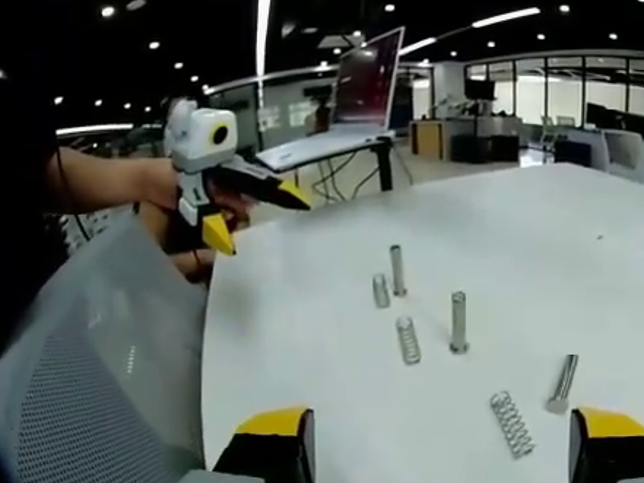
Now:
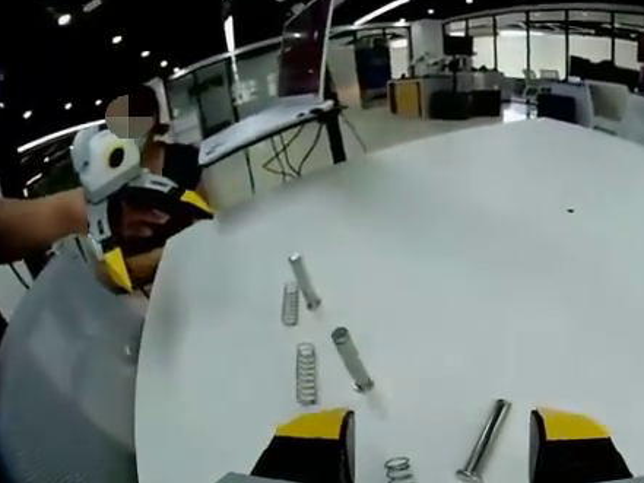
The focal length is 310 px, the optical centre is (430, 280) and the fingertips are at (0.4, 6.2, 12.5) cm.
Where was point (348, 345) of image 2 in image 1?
[462, 307]
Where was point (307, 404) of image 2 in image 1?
[411, 363]
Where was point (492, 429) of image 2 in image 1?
[569, 373]
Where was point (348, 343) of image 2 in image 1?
[462, 305]
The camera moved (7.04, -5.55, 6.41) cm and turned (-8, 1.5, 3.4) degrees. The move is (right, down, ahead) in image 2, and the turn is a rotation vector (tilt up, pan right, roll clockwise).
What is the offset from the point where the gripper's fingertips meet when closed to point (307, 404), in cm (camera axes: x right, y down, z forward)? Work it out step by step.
Same point in image 1: (411, 363)
Lens distortion: too large to triangulate
Estimated depth ≈ 20.2 cm
Right of the camera ≈ -9.1 cm
Down from the camera ≈ 9.2 cm
Offset = (right, down, depth) − fingertips = (-9.1, 9.2, 20.2) − (0.4, 6.2, 12.5) = (-9.5, 3.0, 7.7) cm
Between the fingers? no
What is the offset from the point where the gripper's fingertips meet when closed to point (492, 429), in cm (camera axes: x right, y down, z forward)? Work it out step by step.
Same point in image 1: (569, 373)
Lens distortion: noticeable, but triangulation still works here
Without the rotation = (569, 373) rotated by (8, -1.5, -3.4) degrees = (559, 319)
Shift in y = 319 − 429 = -110 px
Pixels from centre = 319 − 280 = 39 px
Depth = (focal length × move down − pixels from centre × move ahead) / shift = (310 × (-5.55) − 39 × 6.41) / (-110) = (-1720.5 − 249.99) / (-110) = -1970.49 / (-110) = 17.9 cm
Right of the camera ≈ 4.0 cm
Down from the camera ≈ 9.5 cm
Offset = (right, down, depth) − fingertips = (4.0, 9.5, 17.9) − (0.4, 6.2, 12.5) = (3.6, 3.3, 5.4) cm
Between the fingers? no
